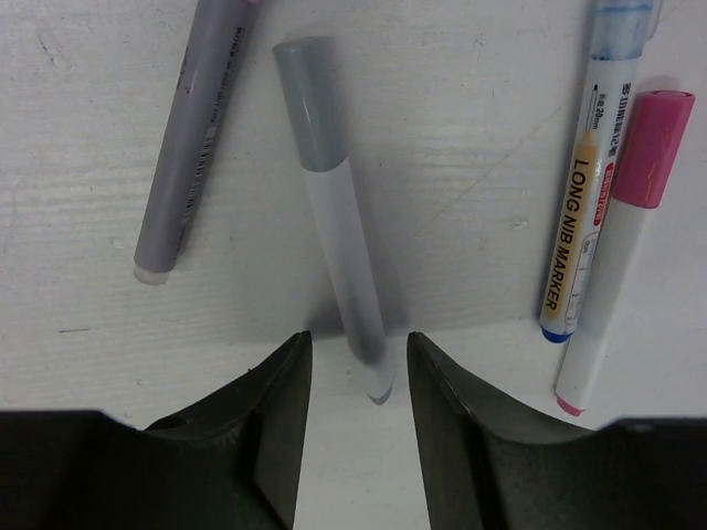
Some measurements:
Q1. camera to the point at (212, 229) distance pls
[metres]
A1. approximately 0.129 m

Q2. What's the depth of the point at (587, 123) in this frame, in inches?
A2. approximately 4.5 in

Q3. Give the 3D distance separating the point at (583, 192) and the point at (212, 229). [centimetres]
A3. approximately 10.8 cm

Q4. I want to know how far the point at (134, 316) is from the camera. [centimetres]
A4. approximately 14.3 cm

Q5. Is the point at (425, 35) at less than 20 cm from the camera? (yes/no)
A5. yes

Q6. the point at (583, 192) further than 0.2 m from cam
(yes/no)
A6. no

